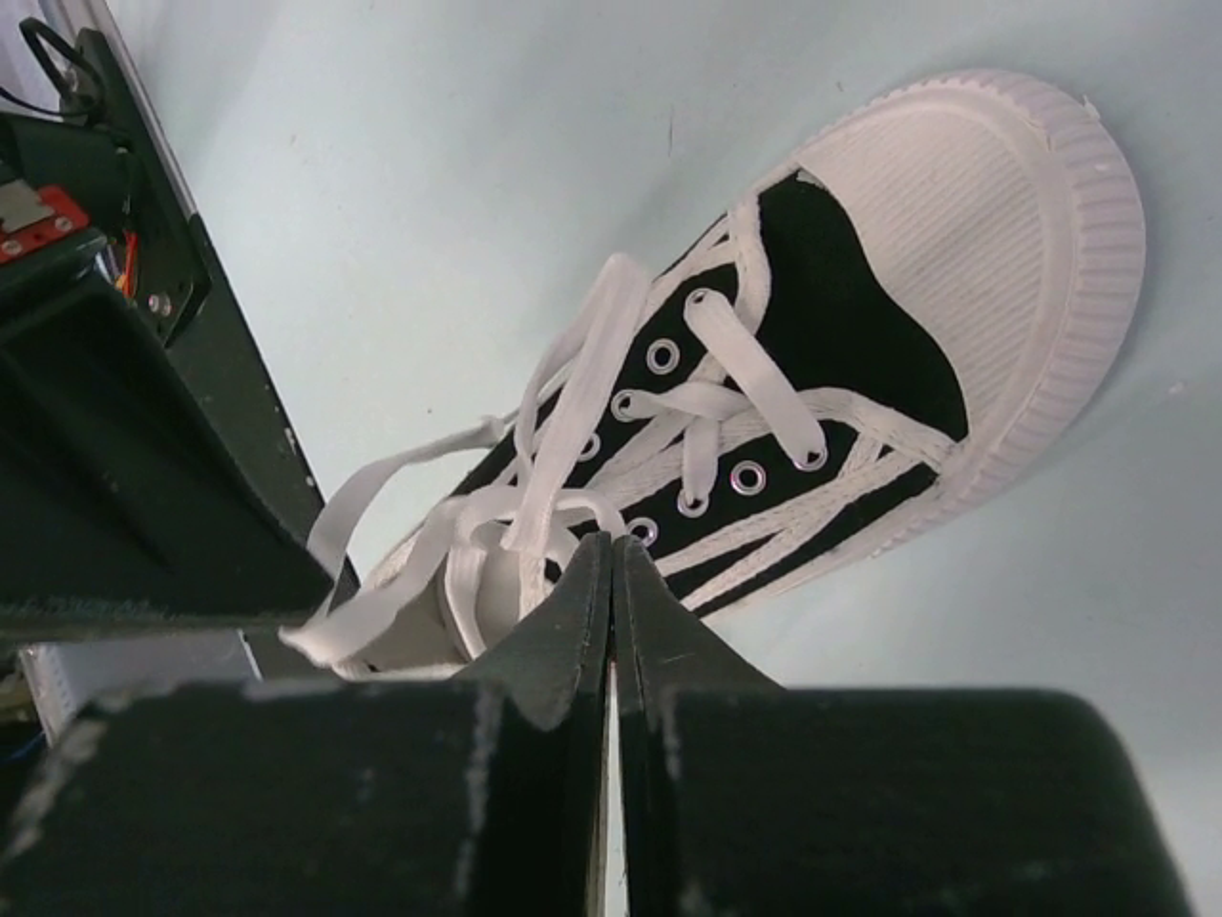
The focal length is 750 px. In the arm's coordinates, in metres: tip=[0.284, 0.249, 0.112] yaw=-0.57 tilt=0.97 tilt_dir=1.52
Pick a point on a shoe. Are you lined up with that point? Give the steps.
Shoe: pixel (892, 323)
Where the gripper would land if it went straight down: (714, 517)
Offset right in the picture ≈ 0.037 m
Offset up in the picture ≈ 0.045 m
Picture right, in the arm's axes = (cos(yaw), sin(yaw)) = (cos(-0.57), sin(-0.57)) = (0.842, -0.540)
Picture up, in the arm's axes = (-sin(yaw), cos(yaw)) = (0.540, 0.842)
Move = offset right * picture right + offset up * picture up = 0.037 * (0.842, -0.540) + 0.045 * (0.540, 0.842) = (0.055, 0.018) m
Goal = tip + move = (0.284, 0.249) + (0.055, 0.018) = (0.339, 0.267) m
Length of the move = sqrt(0.055^2 + 0.018^2) = 0.058 m
Lined up (within 0.02 m)? 0.058 >= 0.02, so no
